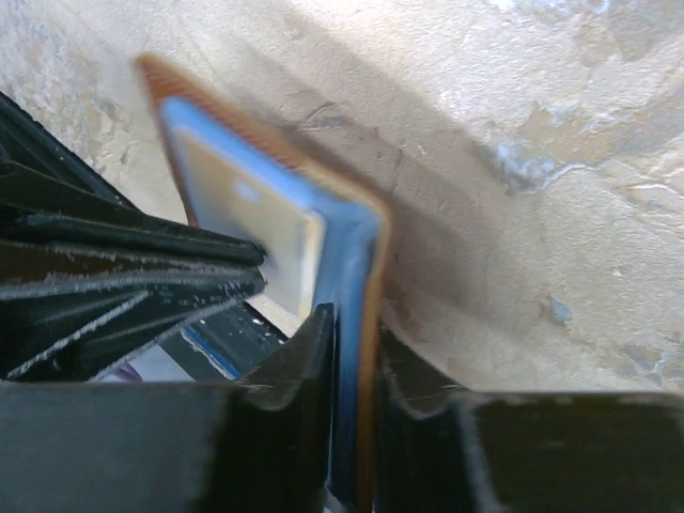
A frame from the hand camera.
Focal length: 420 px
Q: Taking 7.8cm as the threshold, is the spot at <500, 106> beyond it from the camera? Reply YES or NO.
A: YES
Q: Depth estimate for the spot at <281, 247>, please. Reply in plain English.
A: The distance from the camera to the spot at <281, 247> is 6.2in.
